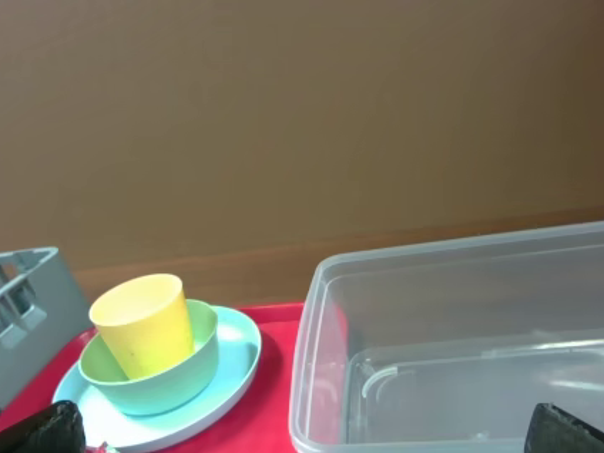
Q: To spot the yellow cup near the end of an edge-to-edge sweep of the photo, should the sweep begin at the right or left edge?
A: right
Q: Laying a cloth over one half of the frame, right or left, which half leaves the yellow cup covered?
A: left
